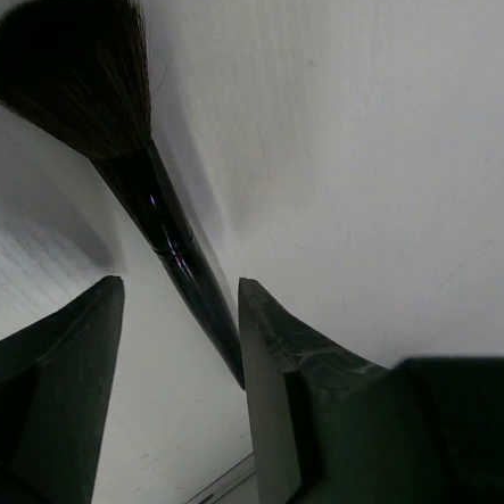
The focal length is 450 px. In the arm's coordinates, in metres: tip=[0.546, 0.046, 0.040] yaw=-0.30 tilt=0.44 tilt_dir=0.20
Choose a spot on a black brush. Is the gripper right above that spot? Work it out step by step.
Black brush: at (63, 60)
Going straight down, the gripper lands at: (176, 279)
Error right in the image: about -0.023 m
Error up in the image: about 0.075 m
Image right, in the arm's axes = (cos(yaw), sin(yaw)) = (cos(-0.30), sin(-0.30)) = (0.955, -0.296)
Image up, in the arm's axes = (-sin(yaw), cos(yaw)) = (0.296, 0.955)
Move = error right * image right + error up * image up = -0.023 * (0.955, -0.296) + 0.075 * (0.296, 0.955) = (0.000, 0.078) m
New position = tip + move = (0.546, 0.046) + (0.000, 0.078) = (0.546, 0.124) m
Length of the move = sqrt(0.000^2 + 0.078^2) = 0.078 m
Lined up (within 0.02 m)? 0.078 >= 0.02, so no
